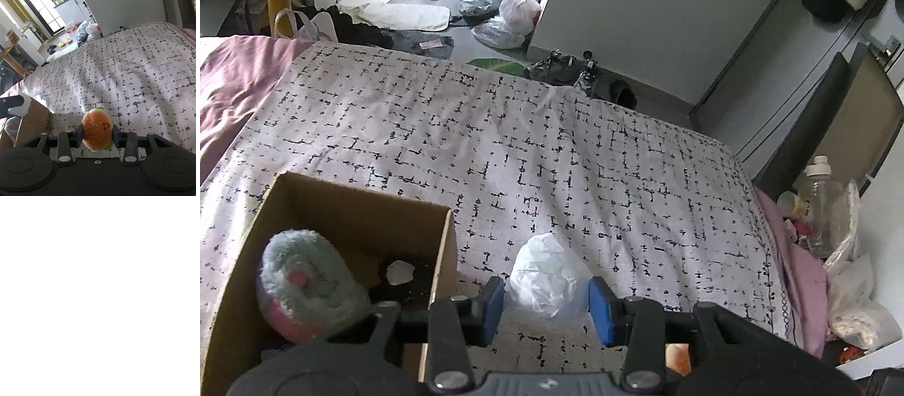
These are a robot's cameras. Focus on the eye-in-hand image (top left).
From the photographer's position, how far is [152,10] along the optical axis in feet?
2.947

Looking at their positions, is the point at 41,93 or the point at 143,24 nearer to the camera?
the point at 41,93

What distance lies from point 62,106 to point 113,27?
122.5 cm

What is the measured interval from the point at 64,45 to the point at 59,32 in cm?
124.5

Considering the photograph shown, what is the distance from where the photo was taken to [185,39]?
23.9 centimetres

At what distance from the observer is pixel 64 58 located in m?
0.481

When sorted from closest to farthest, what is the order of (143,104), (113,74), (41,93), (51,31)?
(143,104)
(113,74)
(41,93)
(51,31)

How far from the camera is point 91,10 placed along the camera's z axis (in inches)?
37.91

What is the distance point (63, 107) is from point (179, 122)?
29.1cm

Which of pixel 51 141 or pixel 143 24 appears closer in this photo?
pixel 51 141

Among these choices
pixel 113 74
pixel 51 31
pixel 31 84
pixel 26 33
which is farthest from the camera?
pixel 51 31

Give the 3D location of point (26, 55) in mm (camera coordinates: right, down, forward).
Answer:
(-1032, -623, 1302)

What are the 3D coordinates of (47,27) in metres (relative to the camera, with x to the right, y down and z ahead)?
(-1.338, -1.875, 2.333)

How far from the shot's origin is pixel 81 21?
77.33 inches

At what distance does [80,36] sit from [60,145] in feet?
5.163

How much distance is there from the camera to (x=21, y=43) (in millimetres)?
1212

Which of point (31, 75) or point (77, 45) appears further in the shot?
point (77, 45)

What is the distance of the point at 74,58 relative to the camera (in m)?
0.447

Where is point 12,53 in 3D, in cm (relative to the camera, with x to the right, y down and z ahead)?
(-108.8, -57.8, 105.2)

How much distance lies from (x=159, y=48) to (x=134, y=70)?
110mm

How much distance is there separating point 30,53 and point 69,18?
1.192 meters

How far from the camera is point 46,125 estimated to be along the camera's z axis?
268 mm

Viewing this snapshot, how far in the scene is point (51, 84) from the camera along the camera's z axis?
0.405 metres
